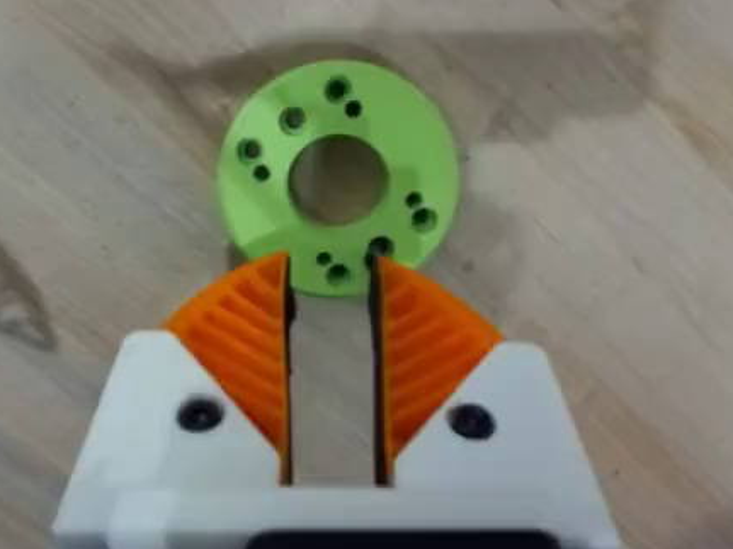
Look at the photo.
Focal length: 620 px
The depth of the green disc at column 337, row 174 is twenty-four centimetres.
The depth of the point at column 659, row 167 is twenty-six centimetres.
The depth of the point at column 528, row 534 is eleven centimetres.
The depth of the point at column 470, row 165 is twenty-five centimetres.
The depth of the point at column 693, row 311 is twenty-eight centimetres.
